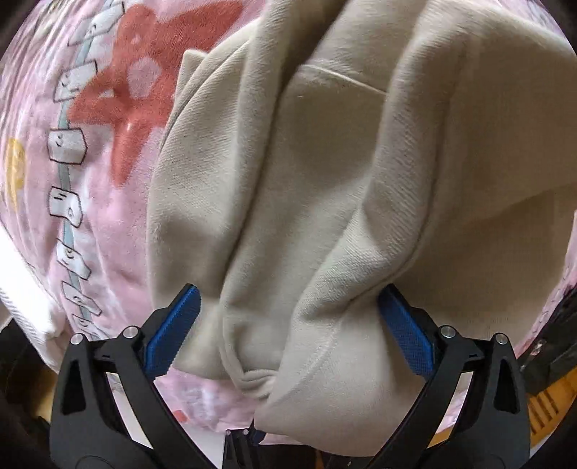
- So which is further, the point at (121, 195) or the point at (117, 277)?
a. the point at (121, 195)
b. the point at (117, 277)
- b
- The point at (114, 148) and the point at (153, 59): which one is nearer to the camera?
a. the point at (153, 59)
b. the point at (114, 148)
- a
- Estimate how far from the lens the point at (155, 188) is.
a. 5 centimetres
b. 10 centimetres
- b
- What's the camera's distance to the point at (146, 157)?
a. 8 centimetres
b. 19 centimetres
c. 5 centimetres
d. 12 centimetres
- d
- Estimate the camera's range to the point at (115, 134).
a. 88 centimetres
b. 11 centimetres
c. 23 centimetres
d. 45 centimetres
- b
